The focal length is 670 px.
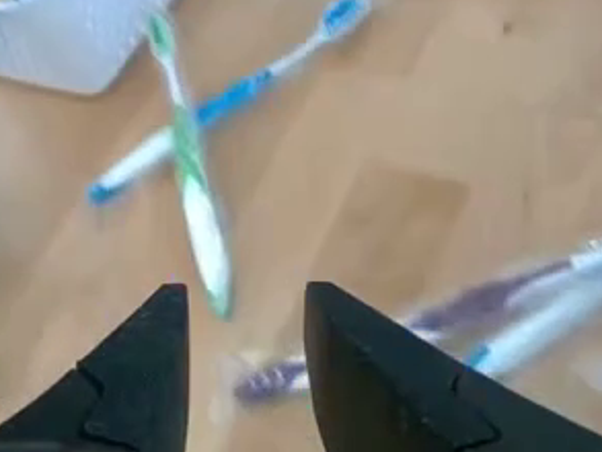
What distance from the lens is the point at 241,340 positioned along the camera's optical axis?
28.8 cm

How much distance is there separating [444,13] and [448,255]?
0.467 ft

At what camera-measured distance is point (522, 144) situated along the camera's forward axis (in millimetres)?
308

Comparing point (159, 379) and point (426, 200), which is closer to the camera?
point (159, 379)

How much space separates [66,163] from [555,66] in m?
0.26

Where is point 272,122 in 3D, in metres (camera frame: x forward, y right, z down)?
(0.350, -0.016, -0.054)

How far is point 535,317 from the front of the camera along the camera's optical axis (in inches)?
10.15

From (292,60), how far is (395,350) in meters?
0.30

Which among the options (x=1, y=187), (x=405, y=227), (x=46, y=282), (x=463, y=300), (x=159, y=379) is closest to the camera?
(x=159, y=379)

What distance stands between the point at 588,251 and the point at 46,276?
0.24 metres

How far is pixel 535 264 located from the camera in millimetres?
278

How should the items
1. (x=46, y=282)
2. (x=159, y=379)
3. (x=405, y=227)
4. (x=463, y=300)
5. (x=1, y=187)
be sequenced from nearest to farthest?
1. (x=159, y=379)
2. (x=463, y=300)
3. (x=405, y=227)
4. (x=46, y=282)
5. (x=1, y=187)

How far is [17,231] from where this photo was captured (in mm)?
354

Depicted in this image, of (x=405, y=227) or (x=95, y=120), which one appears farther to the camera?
(x=95, y=120)

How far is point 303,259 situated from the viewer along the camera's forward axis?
0.993ft

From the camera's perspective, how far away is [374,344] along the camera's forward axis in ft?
0.28

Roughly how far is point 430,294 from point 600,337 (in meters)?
0.06

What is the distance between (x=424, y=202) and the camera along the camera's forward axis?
11.97 inches

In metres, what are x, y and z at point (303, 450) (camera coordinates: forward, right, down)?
(0.259, 0.000, 0.084)

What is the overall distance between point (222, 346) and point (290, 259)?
4.9cm

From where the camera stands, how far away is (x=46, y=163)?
375 mm

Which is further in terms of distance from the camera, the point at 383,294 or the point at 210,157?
the point at 210,157

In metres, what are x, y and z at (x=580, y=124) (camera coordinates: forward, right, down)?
(0.307, 0.117, -0.044)
